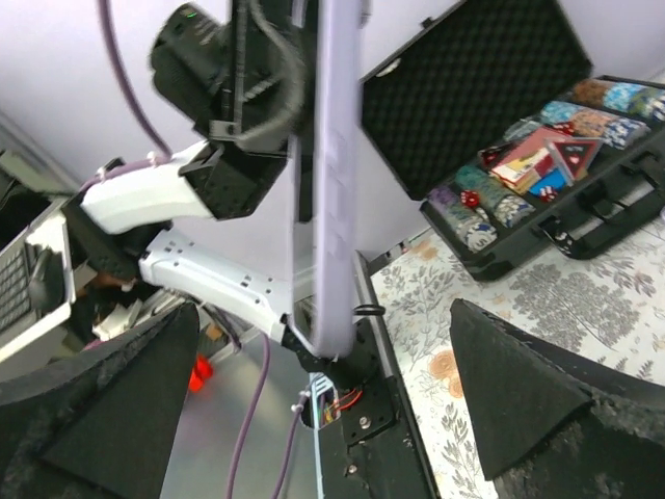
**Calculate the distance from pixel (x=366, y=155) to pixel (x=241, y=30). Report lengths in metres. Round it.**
0.55 metres

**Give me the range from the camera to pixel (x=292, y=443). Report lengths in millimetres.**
597 millimetres

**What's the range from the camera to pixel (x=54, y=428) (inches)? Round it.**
3 inches

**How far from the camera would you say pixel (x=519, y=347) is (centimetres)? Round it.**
10 centimetres

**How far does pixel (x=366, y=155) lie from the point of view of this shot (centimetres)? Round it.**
78 centimetres

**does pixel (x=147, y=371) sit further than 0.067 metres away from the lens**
yes

